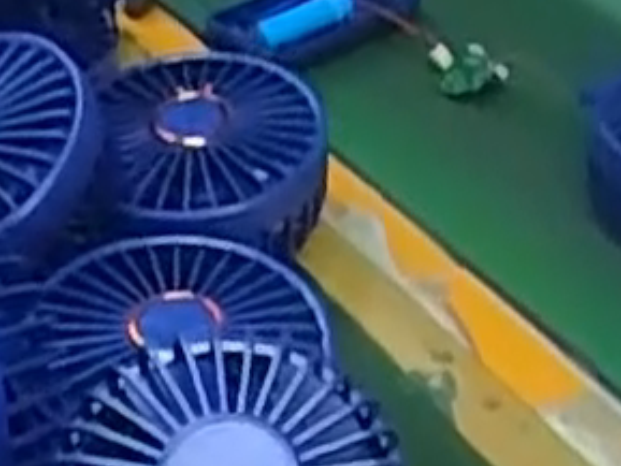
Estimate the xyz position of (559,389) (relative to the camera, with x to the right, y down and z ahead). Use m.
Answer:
(0.078, 0.049, 0.465)

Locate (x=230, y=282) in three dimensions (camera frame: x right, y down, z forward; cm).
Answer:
(-2.3, 1.4, 43.5)

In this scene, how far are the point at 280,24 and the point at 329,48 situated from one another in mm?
23

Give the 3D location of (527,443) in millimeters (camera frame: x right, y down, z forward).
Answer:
(64, 62, 440)

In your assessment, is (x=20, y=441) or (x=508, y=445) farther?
(x=508, y=445)

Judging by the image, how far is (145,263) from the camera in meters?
0.45

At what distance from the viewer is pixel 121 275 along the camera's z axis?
17.28 inches

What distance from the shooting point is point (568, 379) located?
0.47 meters

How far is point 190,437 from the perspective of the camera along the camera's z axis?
13.27 inches

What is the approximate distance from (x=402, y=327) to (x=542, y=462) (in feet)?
0.21

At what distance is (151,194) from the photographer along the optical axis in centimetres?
47.3

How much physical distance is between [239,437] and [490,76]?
301 millimetres

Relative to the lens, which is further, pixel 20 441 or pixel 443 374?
pixel 443 374

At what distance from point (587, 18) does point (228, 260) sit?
0.43m

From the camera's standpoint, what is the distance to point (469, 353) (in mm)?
465

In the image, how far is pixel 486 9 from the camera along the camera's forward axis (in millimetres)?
799

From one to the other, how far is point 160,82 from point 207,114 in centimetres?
3.0

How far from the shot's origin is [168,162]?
0.48 metres

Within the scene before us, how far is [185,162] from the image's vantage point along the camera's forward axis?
0.48 m
